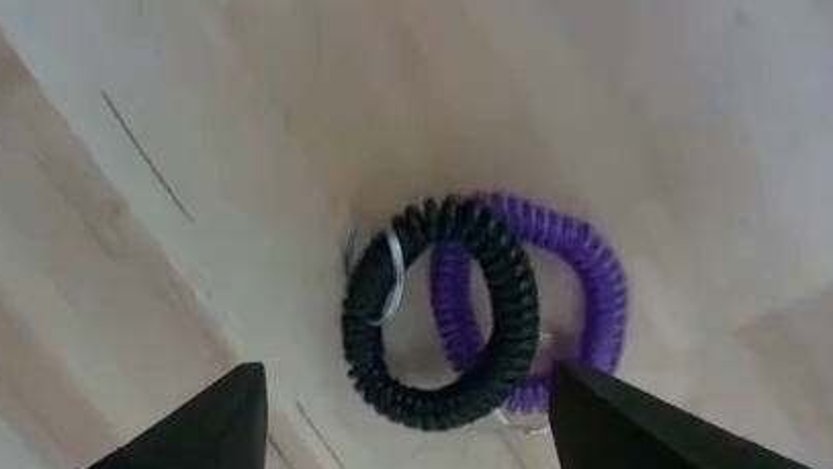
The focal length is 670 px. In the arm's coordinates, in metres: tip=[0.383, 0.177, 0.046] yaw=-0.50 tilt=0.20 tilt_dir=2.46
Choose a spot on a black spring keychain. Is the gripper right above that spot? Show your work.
Black spring keychain: at (447, 408)
Where the gripper would land: (445, 302)
Offset right in the picture ≈ 0.002 m
Offset up in the picture ≈ -0.024 m
Picture right, in the arm's axes = (cos(yaw), sin(yaw)) = (cos(-0.50), sin(-0.50)) = (0.878, -0.479)
Picture up, in the arm's axes = (-sin(yaw), cos(yaw)) = (0.479, 0.878)
Move = offset right × picture right + offset up × picture up = 0.002 × (0.878, -0.479) + (-0.024) × (0.479, 0.878) = (-0.010, -0.022) m
Target = tip + move = (0.383, 0.177) + (-0.010, -0.022) = (0.373, 0.155) m
Length of the move = √((-0.010)² + (-0.022)²) = 0.024 m
Lined up (within 0.02 m)? 0.024 ≥ 0.02, so no
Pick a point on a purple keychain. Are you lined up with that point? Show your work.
Purple keychain: at (551, 232)
Where the gripper would land: (445, 302)
Offset right in the picture ≈ 0.023 m
Offset up in the picture ≈ 0.017 m
Picture right, in the arm's axes = (cos(yaw), sin(yaw)) = (cos(-0.50), sin(-0.50)) = (0.878, -0.479)
Picture up, in the arm's axes = (-sin(yaw), cos(yaw)) = (0.479, 0.878)
Move = offset right × picture right + offset up × picture up = 0.023 × (0.878, -0.479) + 0.017 × (0.479, 0.878) = (0.028, 0.004) m
Target = tip + move = (0.383, 0.177) + (0.028, 0.004) = (0.411, 0.181) m
Length of the move = √(0.028² + 0.004²) = 0.028 m
Lined up (within 0.02 m)? 0.028 ≥ 0.02, so no
